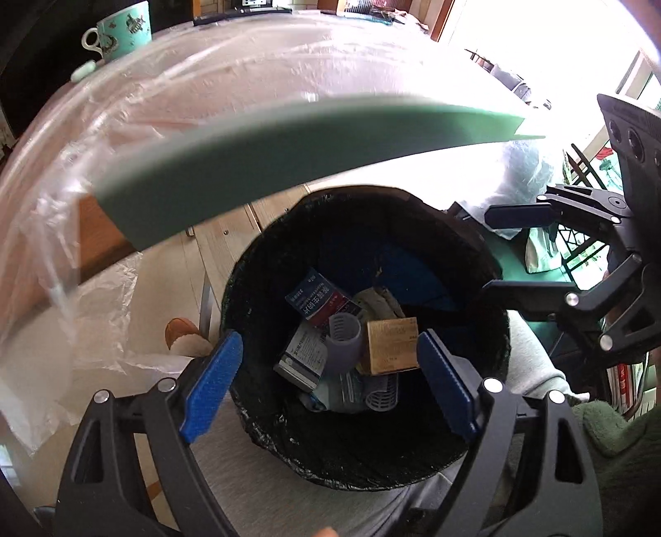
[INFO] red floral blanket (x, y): not in view
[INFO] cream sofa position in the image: can't see any cream sofa
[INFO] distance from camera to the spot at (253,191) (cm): 8.9
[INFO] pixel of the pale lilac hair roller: (343,340)
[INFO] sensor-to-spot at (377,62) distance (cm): 16.1
